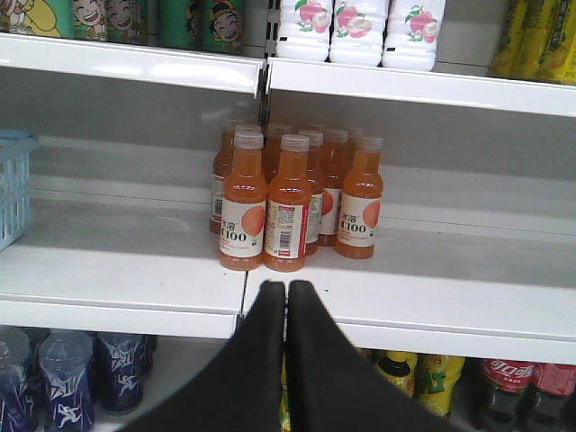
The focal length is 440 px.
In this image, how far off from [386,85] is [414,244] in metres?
0.430

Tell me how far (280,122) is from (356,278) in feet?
1.095

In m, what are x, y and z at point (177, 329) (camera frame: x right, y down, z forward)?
(-0.133, 0.156, 0.544)

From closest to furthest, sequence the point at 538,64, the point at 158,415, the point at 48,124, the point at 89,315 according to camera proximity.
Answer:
1. the point at 158,415
2. the point at 89,315
3. the point at 538,64
4. the point at 48,124

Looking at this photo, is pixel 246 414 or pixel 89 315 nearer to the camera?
pixel 246 414

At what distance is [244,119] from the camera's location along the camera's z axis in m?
0.819

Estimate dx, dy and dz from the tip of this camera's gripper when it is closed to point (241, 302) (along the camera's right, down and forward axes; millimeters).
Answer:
(-58, 99, 448)

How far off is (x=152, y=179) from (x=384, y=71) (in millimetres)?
538

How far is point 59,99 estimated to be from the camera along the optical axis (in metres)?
0.802

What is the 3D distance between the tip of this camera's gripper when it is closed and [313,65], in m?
0.368

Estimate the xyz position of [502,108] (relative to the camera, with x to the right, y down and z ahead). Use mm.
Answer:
(221, -96, 462)

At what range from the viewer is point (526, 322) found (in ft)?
1.941

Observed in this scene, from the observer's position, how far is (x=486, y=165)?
85.0 centimetres

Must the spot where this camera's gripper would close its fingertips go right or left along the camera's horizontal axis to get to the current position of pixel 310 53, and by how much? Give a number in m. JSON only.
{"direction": "right", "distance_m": 0.028}

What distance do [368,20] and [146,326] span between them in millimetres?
447

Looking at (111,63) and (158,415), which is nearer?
(158,415)

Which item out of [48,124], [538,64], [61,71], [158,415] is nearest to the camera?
[158,415]

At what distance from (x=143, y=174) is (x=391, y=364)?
0.545 meters

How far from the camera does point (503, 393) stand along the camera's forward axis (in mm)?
748

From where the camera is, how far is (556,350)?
565 mm

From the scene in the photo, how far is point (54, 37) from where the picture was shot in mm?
483

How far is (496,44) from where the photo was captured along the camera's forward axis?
77.7 cm

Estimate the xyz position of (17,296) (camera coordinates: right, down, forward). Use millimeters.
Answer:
(-320, 113, 534)

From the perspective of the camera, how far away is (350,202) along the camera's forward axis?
0.707 meters

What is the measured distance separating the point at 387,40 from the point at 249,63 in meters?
0.190

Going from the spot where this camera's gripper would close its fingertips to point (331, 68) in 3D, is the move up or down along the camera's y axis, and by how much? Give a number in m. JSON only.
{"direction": "up", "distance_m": 0.163}
